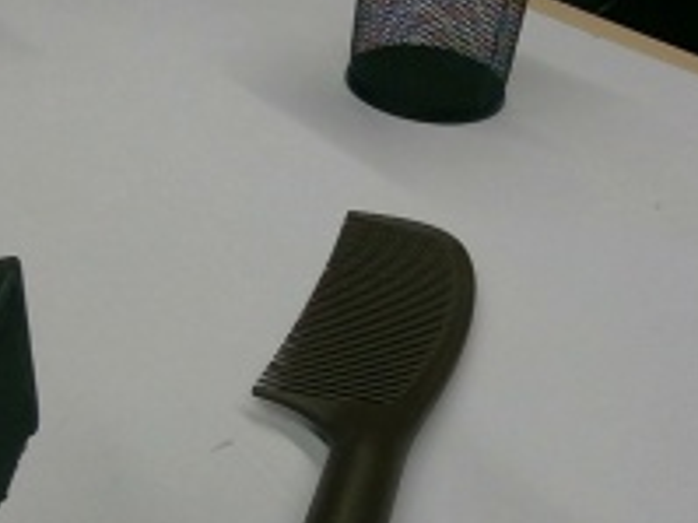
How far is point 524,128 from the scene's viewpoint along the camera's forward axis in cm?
37.1

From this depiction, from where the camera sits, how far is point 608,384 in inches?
9.38

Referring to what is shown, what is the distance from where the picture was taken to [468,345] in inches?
9.65

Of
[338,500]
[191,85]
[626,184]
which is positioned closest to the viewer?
[338,500]

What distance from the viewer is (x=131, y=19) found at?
424 mm

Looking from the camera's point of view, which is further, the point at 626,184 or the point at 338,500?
the point at 626,184

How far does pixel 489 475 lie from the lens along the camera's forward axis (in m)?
0.21

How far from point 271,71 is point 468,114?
0.340ft

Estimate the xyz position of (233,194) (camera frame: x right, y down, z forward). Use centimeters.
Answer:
(-4.5, -2.6, 29.7)

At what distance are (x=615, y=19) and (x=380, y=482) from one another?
2.12 m

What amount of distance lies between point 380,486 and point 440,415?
43 mm

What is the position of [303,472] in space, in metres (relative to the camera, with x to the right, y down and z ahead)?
(-0.012, 0.055, 0.200)

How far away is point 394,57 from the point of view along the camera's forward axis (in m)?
0.35

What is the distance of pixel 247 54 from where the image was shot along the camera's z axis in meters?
0.41

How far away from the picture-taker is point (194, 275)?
0.841 ft

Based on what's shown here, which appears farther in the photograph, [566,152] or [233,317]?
[566,152]

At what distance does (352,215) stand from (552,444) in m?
0.12
